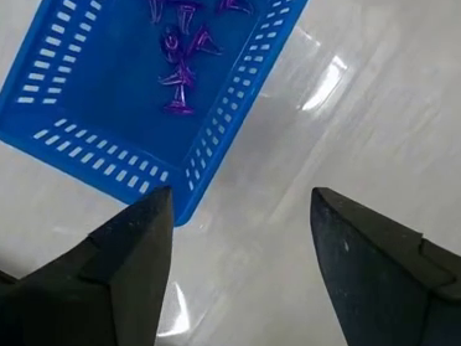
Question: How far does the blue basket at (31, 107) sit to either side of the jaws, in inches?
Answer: 4 inches to the left

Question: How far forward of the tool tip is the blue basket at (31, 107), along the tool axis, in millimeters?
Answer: 115 millimeters

